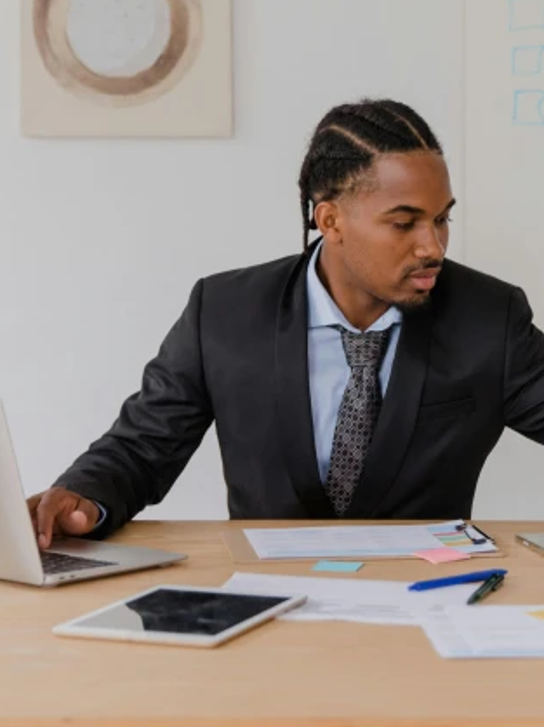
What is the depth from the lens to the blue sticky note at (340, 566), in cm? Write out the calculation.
Opposite edges: (314, 565), (361, 567)
Actual size across the line of sight ≈ 5.5 cm
Size in pixels = sqrt((361 - 314)^2 + (567 - 565)^2) = 47 px
Focal length ≈ 1220 px
Distance = focal length * actual size / size in pixels = 1220 * 5.5 / 47 = 142.8 cm
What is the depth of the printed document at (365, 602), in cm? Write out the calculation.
Opposite edges: (225, 588), (466, 601)
Actual size across the line of sight ≈ 25.1 cm
Size in pixels = sqrt((466 - 225)^2 + (601 - 588)^2) = 241 px
Distance = focal length * actual size / size in pixels = 1220 * 25.1 / 241 = 127.1 cm
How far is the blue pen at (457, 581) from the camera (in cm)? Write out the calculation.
Opposite edges: (407, 587), (506, 573)
Actual size across the line of sight ≈ 10.9 cm
Size in pixels = sqrt((506 - 407)^2 + (587 - 573)^2) = 100 px
Distance = focal length * actual size / size in pixels = 1220 * 10.9 / 100 = 133.0 cm
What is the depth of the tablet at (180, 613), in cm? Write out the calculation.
Opposite edges: (54, 632), (304, 597)
Actual size across the line of sight ≈ 24.2 cm
Size in pixels = sqrt((304 - 54)^2 + (632 - 597)^2) = 252 px
Distance = focal length * actual size / size in pixels = 1220 * 24.2 / 252 = 117.2 cm
